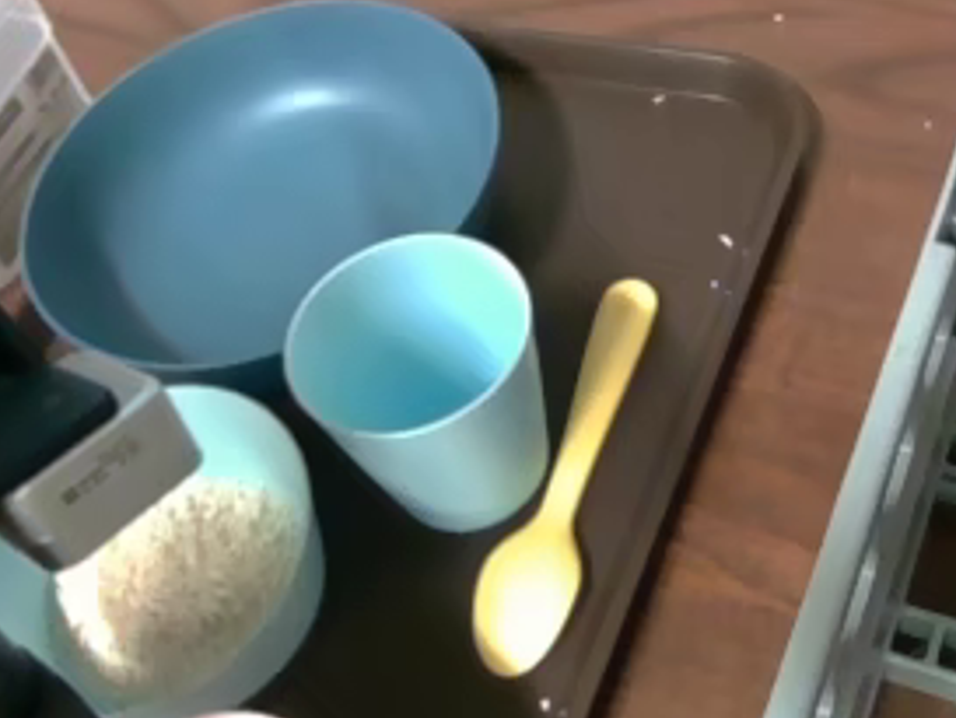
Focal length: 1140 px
If a marble started at the brown tray near (x=656, y=138) and rolled straight toward the left edge of the photo, would it cross the photo's centre line? Answer: yes
From the viewpoint of someone looking back toward the camera, is the brown tray near (x=656, y=138) on their left or right? Answer: left
